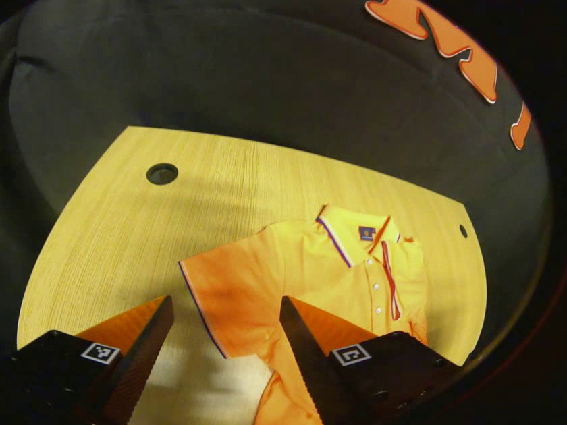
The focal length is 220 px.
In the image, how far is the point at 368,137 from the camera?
440mm

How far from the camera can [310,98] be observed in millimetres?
353

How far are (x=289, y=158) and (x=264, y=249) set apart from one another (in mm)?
232

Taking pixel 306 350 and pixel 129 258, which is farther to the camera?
pixel 129 258

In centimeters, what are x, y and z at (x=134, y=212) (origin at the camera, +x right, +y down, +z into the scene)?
(-19.8, 0.0, 24.1)

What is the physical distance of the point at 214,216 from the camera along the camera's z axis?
0.288m

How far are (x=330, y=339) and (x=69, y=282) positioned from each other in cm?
28.0

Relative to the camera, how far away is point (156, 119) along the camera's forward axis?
0.344 meters

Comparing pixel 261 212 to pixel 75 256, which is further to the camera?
pixel 261 212

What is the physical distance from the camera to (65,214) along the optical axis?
0.187 m

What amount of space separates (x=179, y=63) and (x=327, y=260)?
435 mm

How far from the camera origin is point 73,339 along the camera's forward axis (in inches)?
1.80

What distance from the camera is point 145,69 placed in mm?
241

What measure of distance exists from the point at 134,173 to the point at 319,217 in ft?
1.022

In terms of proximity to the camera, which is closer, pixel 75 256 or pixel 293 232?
pixel 75 256

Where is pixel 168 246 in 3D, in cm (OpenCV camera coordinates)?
(-14.1, 5.0, 23.7)

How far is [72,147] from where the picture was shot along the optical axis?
0.976ft
